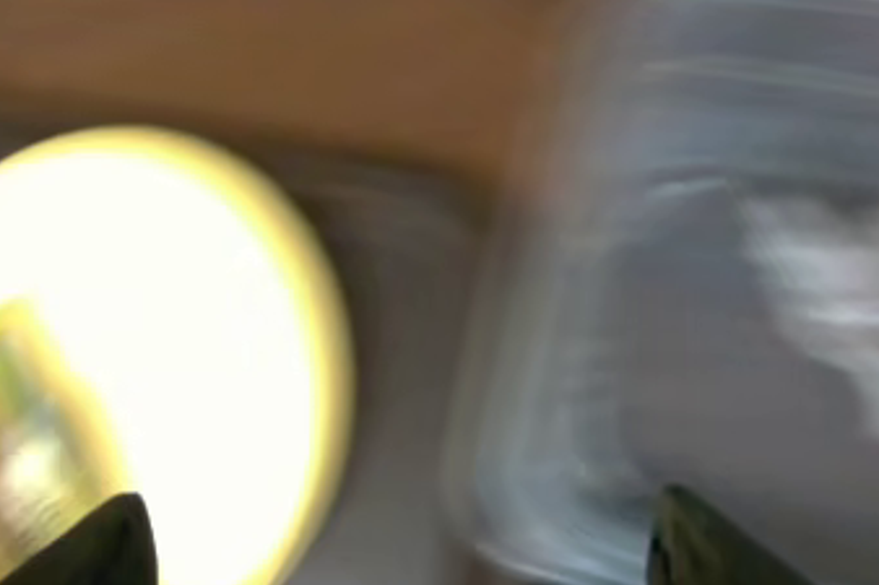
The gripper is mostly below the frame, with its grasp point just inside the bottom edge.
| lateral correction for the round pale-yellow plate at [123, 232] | Left. |
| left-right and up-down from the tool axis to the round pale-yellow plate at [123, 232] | 9.6 centimeters left, 4.8 centimeters down. |
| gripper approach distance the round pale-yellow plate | 20.7 centimeters. |
